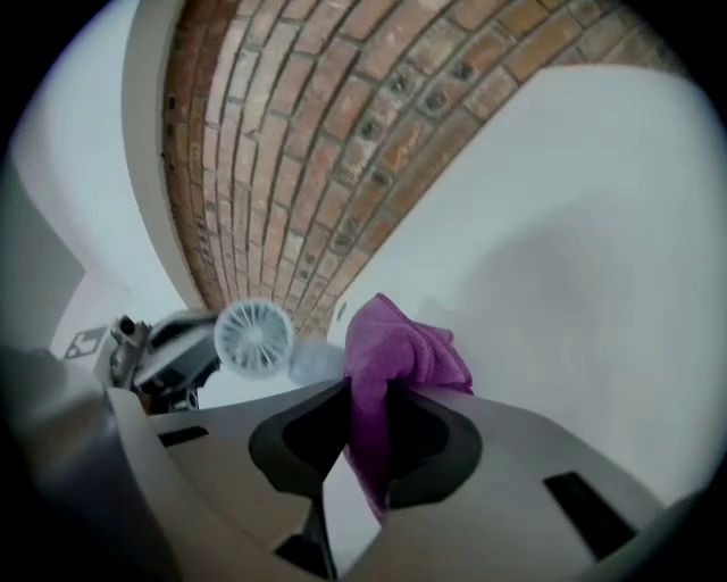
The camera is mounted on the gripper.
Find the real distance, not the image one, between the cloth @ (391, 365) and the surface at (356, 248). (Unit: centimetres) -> Around 39.0 cm
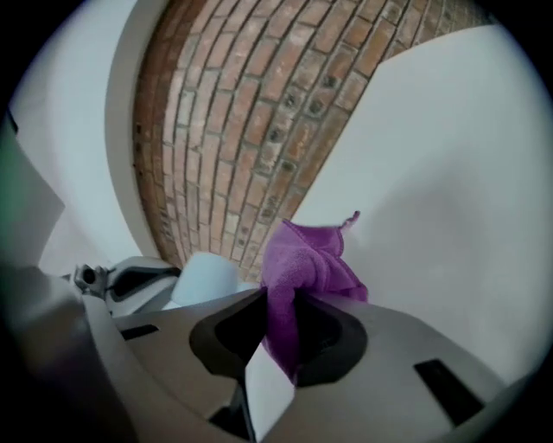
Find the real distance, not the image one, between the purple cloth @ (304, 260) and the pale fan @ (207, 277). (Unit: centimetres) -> Around 8.6 cm
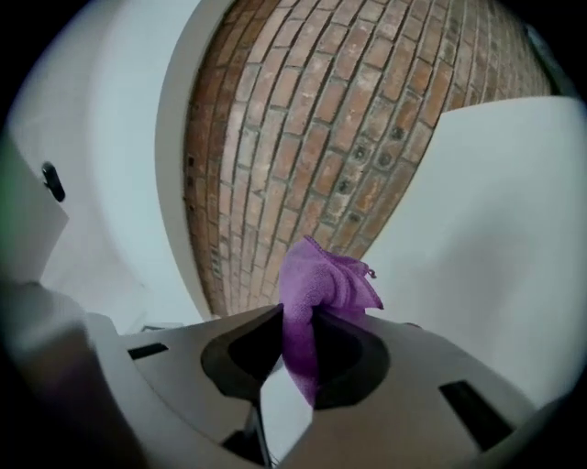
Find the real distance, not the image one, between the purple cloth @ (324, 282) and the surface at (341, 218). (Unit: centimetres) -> Around 32.1 cm
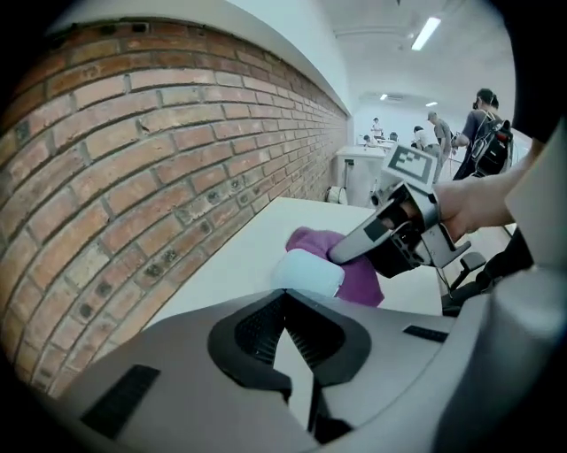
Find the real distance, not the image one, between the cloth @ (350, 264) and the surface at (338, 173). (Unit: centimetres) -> Around 198.3 cm
